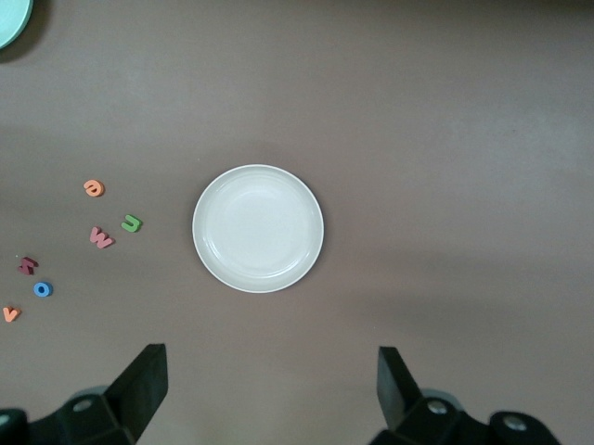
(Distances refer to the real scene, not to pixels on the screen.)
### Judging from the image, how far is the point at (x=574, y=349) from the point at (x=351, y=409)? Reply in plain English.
Just about 0.388 m.

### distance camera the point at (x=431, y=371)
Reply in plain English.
Depth: 0.605 m.

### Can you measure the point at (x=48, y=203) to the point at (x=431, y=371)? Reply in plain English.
0.685 m or so.

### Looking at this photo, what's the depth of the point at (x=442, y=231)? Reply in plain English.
About 0.566 m.

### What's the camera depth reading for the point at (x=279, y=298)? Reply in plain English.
It's 0.588 m away.

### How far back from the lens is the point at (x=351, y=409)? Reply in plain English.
Maybe 0.620 m.

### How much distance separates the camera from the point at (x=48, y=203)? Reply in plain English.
Estimated at 0.567 m.

